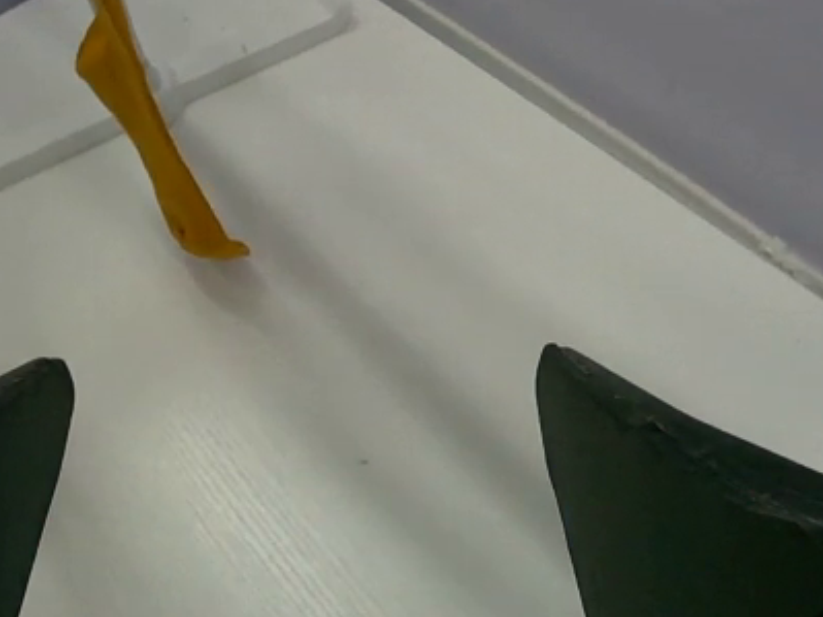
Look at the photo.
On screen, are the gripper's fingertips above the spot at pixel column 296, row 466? yes
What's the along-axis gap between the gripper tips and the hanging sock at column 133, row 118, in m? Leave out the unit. 0.261
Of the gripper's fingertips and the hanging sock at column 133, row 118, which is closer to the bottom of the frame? the gripper's fingertips
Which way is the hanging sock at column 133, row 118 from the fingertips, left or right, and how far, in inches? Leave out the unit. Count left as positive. 3.9
